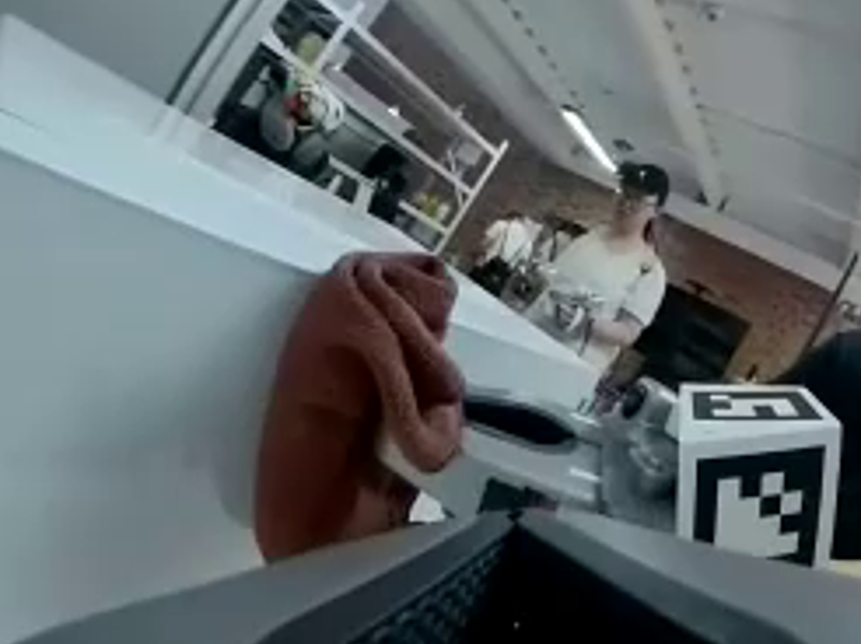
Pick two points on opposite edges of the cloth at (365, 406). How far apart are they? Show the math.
Real span ≈ 7.9 cm
Edge pixels: (267, 406), (463, 406)
Apparent span = 463 - 267 = 196 px
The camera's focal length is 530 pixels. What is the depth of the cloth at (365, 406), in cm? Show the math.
Depth = focal length × real span / apparent span = 530 × 7.9 / 196 = 21.4 cm
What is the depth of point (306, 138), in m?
1.927
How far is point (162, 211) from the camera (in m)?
0.135
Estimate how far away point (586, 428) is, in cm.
24.5
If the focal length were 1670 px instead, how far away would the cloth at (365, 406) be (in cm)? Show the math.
Depth = focal length × real span / apparent span = 1670 × 7.9 / 196 = 67.3 cm
